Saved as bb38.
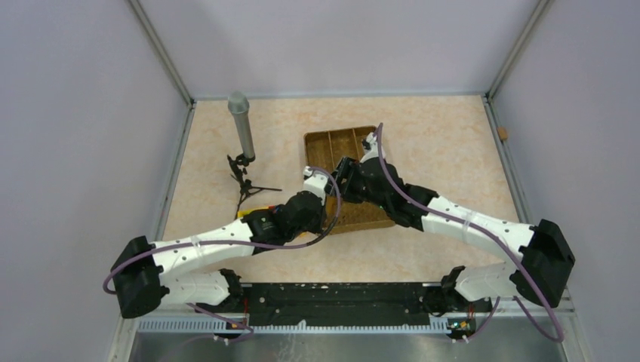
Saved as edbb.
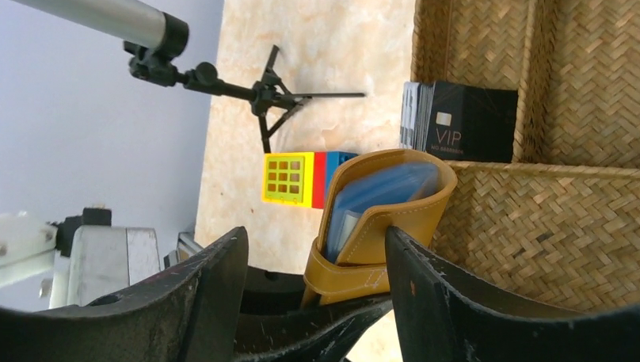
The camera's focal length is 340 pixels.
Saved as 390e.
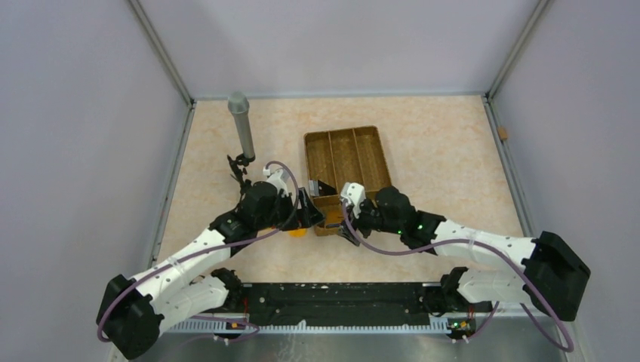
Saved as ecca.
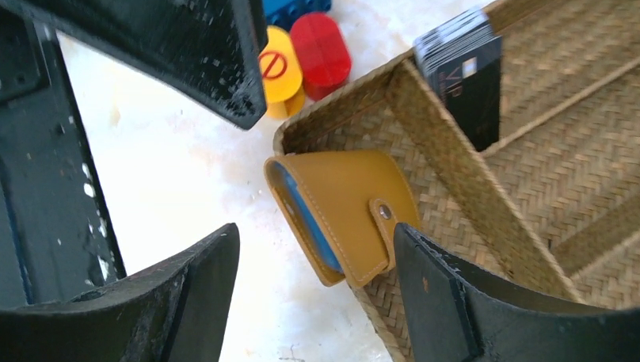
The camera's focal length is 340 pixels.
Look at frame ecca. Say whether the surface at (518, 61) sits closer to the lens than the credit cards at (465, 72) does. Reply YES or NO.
NO

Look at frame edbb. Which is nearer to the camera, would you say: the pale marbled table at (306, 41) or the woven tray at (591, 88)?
The woven tray

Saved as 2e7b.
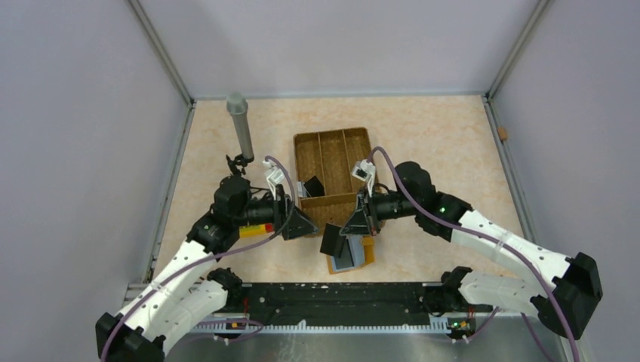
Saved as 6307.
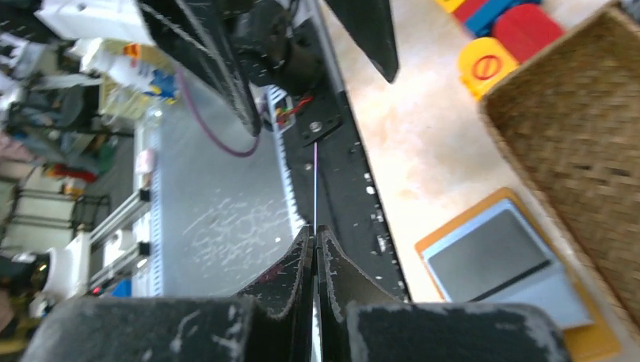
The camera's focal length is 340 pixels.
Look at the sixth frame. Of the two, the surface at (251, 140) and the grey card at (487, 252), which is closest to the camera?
The grey card at (487, 252)

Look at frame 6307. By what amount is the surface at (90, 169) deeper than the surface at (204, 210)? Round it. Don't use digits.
Two hundred eighty-eight centimetres

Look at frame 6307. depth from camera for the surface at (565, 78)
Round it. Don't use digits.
Twenty-seven centimetres

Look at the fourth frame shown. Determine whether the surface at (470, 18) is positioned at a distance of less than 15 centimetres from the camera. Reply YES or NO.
NO

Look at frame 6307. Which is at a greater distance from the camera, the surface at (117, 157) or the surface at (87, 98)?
The surface at (117, 157)

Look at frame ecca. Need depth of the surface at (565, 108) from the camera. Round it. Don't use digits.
Twenty-five centimetres

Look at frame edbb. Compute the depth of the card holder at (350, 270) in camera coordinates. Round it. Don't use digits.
Sixteen centimetres

